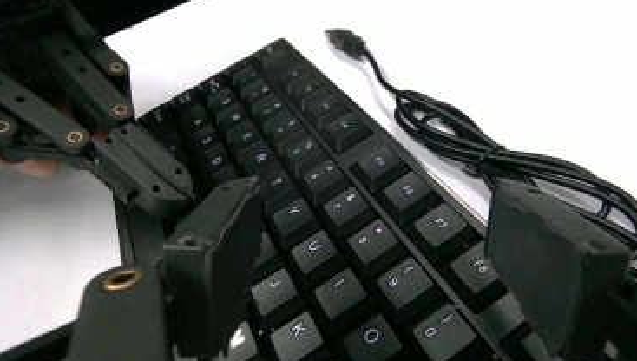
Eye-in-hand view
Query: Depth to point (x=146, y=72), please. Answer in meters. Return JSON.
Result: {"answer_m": 0.307}
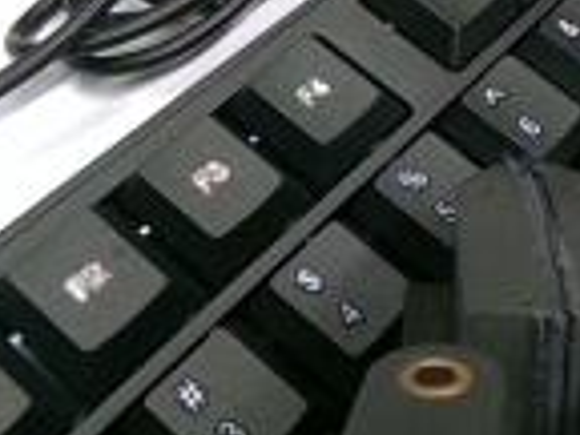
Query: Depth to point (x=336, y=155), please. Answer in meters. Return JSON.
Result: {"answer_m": 0.117}
